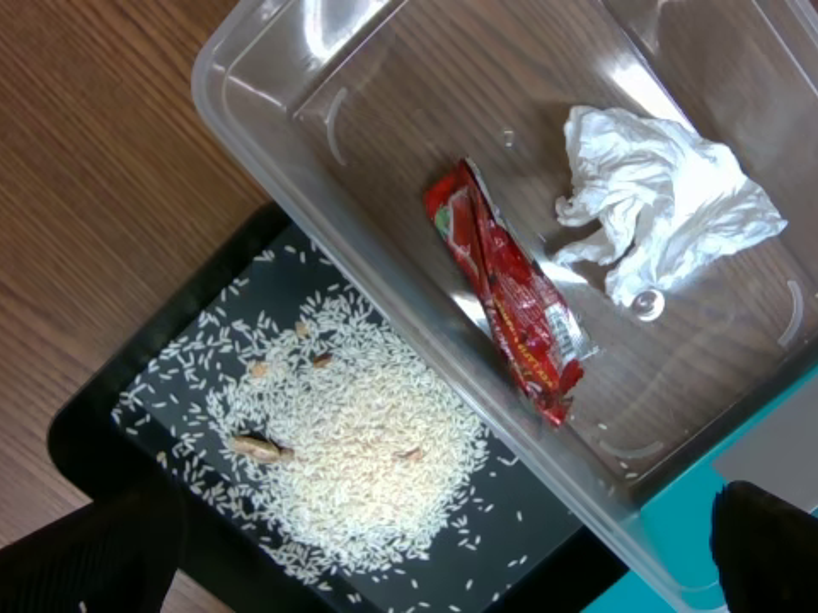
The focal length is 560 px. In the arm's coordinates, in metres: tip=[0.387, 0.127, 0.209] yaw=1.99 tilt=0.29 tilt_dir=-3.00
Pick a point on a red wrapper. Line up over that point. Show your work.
Red wrapper: at (539, 338)
Going straight down, the gripper lands at: (425, 336)
Offset right in the image ~ 0.062 m
Offset up in the image ~ -0.017 m
Image right, in the arm's axes = (cos(yaw), sin(yaw)) = (cos(1.99), sin(1.99)) = (-0.407, 0.913)
Image up, in the arm's axes = (-sin(yaw), cos(yaw)) = (-0.913, -0.407)
Move = offset right * image right + offset up * image up = 0.062 * (-0.407, 0.913) + (-0.017) * (-0.913, -0.407) = (-0.010, 0.064) m
Goal = tip + move = (0.387, 0.127) + (-0.010, 0.064) = (0.377, 0.191) m
Distance to move = sqrt((-0.010)**2 + 0.064**2) = 0.065 m
Lined up before moving (within 0.02 m)? 0.065 >= 0.02, so no
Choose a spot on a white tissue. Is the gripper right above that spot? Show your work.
White tissue: at (672, 196)
Going straight down, the gripper lands at: (425, 336)
Offset right in the image ~ 0.111 m
Offset up in the image ~ 0.057 m
Image right, in the arm's axes = (cos(yaw), sin(yaw)) = (cos(1.99), sin(1.99)) = (-0.407, 0.913)
Image up, in the arm's axes = (-sin(yaw), cos(yaw)) = (-0.913, -0.407)
Move = offset right * image right + offset up * image up = 0.111 * (-0.407, 0.913) + 0.057 * (-0.913, -0.407) = (-0.097, 0.078) m
Goal = tip + move = (0.387, 0.127) + (-0.097, 0.078) = (0.290, 0.205) m
Distance to move = sqrt((-0.097)**2 + 0.078**2) = 0.124 m
Lined up (within 0.02 m)? 0.124 >= 0.02, so no
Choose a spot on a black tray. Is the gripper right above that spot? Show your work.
Black tray: at (106, 443)
Going straight down, the gripper lands at: (425, 336)
Offset right in the image ~ -0.172 m
Offset up in the image ~ -0.080 m
Image right, in the arm's axes = (cos(yaw), sin(yaw)) = (cos(1.99), sin(1.99)) = (-0.407, 0.913)
Image up, in the arm's axes = (-sin(yaw), cos(yaw)) = (-0.913, -0.407)
Move = offset right * image right + offset up * image up = -0.172 * (-0.407, 0.913) + (-0.080) * (-0.913, -0.407) = (0.143, -0.124) m
Goal = tip + move = (0.387, 0.127) + (0.143, -0.124) = (0.530, 0.003) m
Distance to move = sqrt(0.143**2 + (-0.124)**2) = 0.189 m
Lined up (within 0.02 m)? 0.189 >= 0.02, so no
